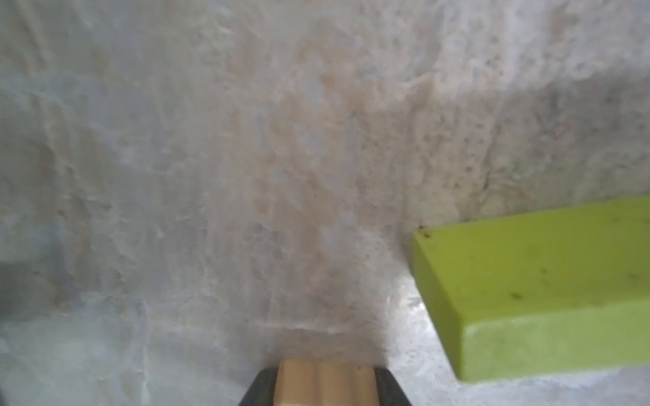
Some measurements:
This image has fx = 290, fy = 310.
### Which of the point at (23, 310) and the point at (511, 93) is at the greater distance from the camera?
Comparing the point at (23, 310) with the point at (511, 93), the object at greater depth is the point at (23, 310).

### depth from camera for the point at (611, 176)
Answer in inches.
The z-distance from the camera to the point at (611, 176) is 2.7 in.

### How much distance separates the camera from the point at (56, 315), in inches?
The distance between the camera and the point at (56, 315) comes out to 3.4 in.

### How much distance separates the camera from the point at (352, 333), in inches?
The z-distance from the camera to the point at (352, 333) is 3.4 in.

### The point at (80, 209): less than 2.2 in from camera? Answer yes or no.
no

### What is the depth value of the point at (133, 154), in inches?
The distance from the camera to the point at (133, 154) is 2.7 in.

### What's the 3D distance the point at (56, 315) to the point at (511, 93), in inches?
A straight line from the point at (56, 315) to the point at (511, 93) would be 5.2 in long.

